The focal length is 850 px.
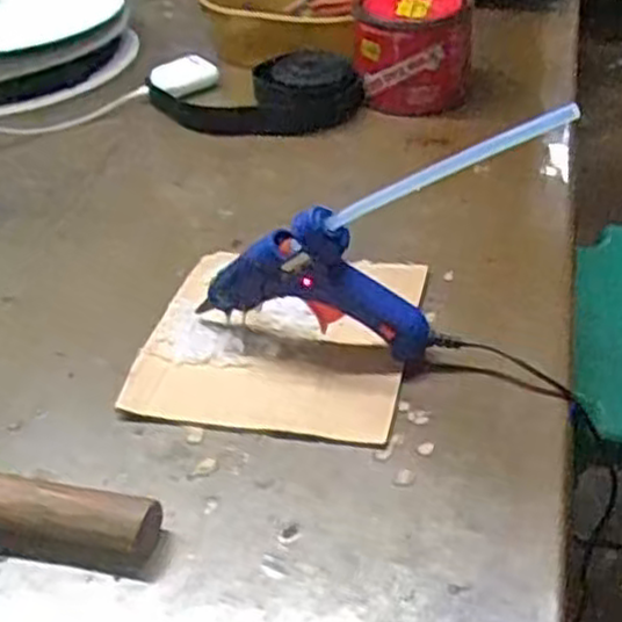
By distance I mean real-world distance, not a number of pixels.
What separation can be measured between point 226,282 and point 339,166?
0.240m

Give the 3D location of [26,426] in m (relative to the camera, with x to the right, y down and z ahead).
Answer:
(-0.159, 0.065, 0.506)

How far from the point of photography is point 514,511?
1.389 ft

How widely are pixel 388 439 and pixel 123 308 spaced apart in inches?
8.63

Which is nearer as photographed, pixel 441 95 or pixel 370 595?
pixel 370 595

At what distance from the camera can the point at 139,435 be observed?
0.493 metres

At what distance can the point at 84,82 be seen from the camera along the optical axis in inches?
34.86

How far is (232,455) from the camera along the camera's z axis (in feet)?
1.558

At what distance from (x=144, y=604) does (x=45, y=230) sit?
0.354 m

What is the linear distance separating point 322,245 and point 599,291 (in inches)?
25.35

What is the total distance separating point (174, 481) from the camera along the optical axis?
0.466 m

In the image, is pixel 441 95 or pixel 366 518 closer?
pixel 366 518

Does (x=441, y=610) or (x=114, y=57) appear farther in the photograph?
(x=114, y=57)

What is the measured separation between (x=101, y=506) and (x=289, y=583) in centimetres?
9.8

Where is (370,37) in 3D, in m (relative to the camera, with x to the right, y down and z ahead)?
(0.054, -0.240, 0.742)

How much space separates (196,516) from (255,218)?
0.909ft

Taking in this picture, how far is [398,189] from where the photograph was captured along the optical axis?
44.1 cm

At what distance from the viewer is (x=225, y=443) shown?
1.577 ft

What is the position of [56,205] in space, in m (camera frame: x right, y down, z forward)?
(-0.199, -0.084, 0.702)

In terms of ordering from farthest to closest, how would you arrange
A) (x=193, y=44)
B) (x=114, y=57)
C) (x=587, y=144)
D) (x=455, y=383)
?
(x=587, y=144) → (x=193, y=44) → (x=114, y=57) → (x=455, y=383)

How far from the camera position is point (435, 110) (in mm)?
777

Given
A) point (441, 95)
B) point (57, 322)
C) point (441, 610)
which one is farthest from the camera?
point (441, 95)

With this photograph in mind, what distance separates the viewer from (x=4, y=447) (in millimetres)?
498
